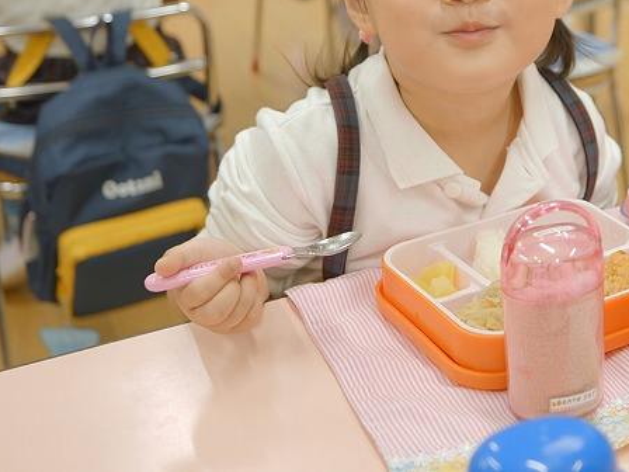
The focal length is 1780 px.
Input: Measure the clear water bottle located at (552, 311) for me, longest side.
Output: 108mm
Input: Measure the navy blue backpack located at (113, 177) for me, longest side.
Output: 262mm
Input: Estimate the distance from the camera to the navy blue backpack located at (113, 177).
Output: 1552mm
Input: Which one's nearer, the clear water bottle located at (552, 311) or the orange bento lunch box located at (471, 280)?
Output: The clear water bottle
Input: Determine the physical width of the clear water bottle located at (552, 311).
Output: 50mm
